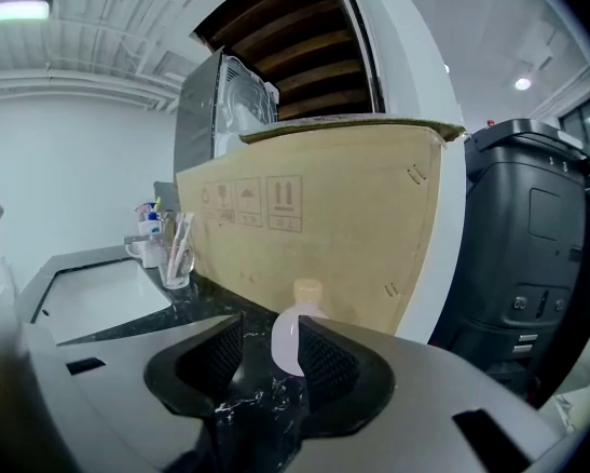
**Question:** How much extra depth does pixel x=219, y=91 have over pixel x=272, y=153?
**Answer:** 44.4 centimeters.

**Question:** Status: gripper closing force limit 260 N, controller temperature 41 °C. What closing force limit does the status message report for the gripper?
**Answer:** The reported closing force limit is 260 N.

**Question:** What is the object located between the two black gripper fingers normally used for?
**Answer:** It is normally used for holding and dispensing a liquid.

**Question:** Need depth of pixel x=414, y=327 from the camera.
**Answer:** 34.0 centimeters.

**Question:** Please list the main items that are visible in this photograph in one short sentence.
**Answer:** The photograph shows a cardboard box, a small bottle, a sink, a cup holding toothbrushes and a large black case.

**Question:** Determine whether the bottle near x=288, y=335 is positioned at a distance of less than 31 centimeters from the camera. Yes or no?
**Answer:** Yes.

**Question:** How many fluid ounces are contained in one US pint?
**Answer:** One US pint contains 16 US fluid ounces.

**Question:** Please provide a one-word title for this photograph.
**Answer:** Countertop

